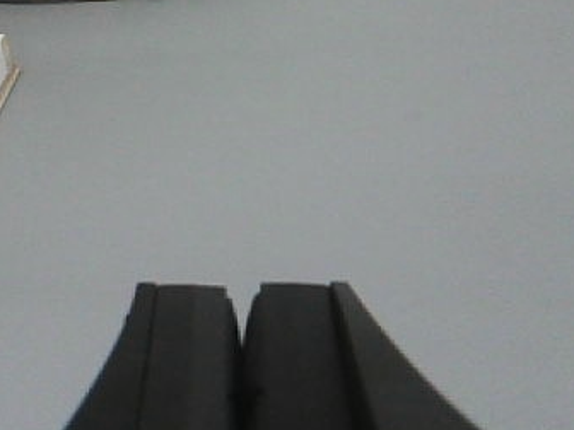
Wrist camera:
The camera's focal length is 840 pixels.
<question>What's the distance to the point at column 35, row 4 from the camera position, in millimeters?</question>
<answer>1936 mm</answer>
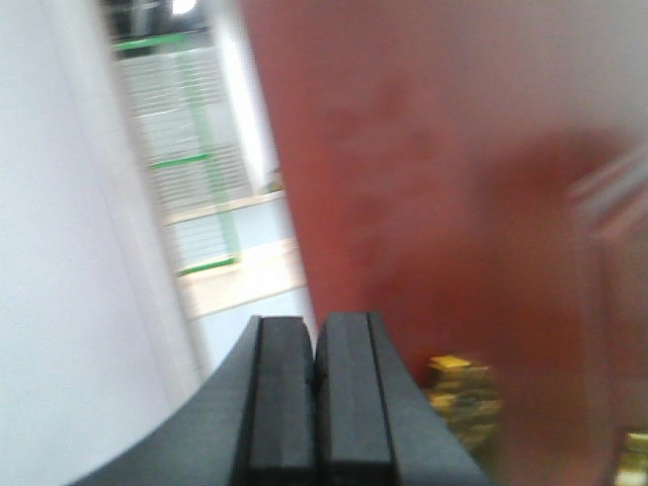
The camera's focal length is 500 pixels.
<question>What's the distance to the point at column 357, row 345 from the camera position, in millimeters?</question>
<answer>99 mm</answer>
